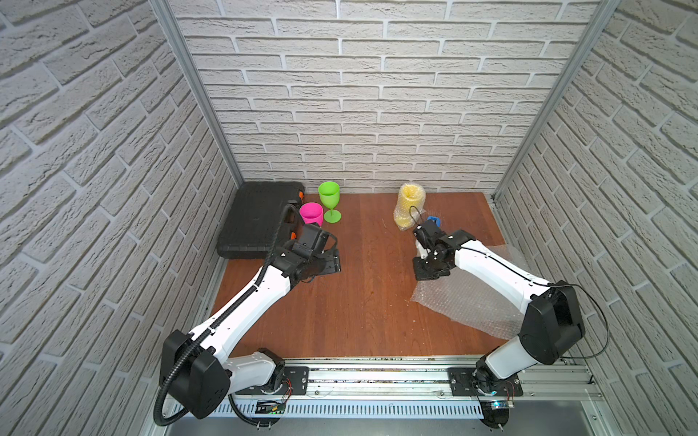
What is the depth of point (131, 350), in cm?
64.3
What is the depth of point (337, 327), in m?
0.853
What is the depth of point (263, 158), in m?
1.118
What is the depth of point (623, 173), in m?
0.664
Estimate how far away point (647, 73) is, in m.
0.610
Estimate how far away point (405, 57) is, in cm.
81.9
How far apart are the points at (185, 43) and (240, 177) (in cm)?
50.6
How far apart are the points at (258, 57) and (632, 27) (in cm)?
100.3
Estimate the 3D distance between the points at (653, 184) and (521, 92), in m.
0.484
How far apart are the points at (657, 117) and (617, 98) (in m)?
0.130
